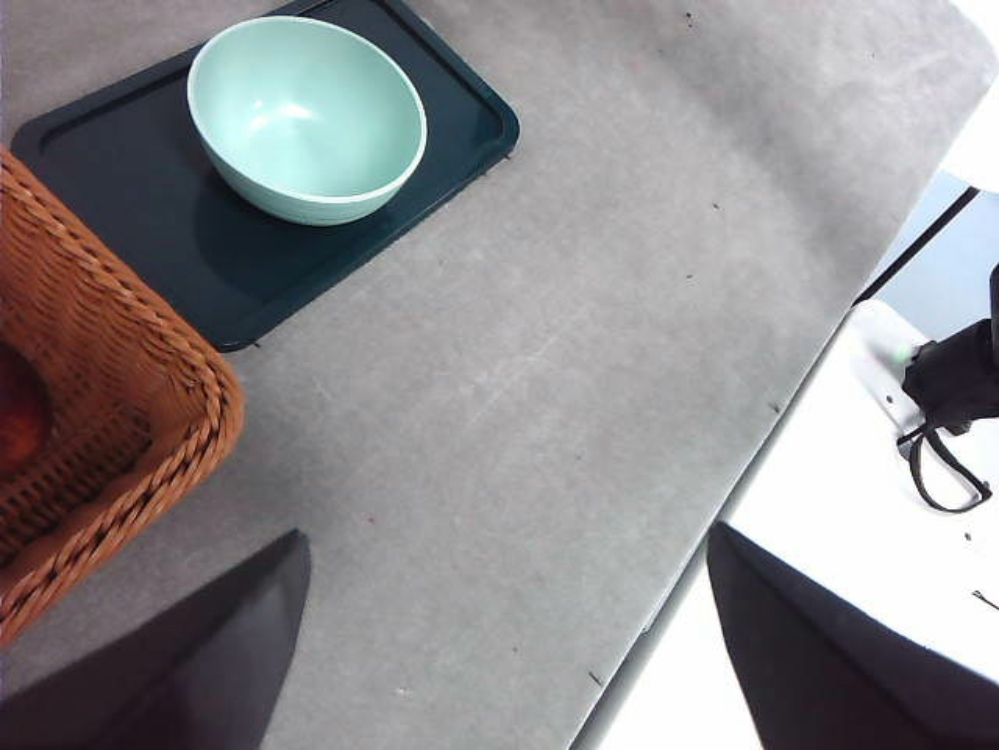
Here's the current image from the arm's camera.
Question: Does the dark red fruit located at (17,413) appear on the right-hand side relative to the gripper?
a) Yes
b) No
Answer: b

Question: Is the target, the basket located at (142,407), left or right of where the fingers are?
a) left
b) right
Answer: a

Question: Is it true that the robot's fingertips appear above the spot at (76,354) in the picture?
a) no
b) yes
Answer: a

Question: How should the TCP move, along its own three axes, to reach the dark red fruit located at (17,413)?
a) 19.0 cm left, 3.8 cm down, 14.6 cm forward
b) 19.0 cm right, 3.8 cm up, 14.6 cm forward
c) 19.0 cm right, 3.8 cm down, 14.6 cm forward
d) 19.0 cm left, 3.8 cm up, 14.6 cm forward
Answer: a

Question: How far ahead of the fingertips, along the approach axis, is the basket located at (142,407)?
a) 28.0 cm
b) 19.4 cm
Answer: b

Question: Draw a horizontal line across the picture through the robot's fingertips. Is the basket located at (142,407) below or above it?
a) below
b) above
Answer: b

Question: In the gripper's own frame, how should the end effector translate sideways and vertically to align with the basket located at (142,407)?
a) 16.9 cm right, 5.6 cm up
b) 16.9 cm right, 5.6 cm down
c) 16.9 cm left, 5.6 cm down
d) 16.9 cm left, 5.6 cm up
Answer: c

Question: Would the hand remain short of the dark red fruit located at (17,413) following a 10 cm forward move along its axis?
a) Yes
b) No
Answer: a

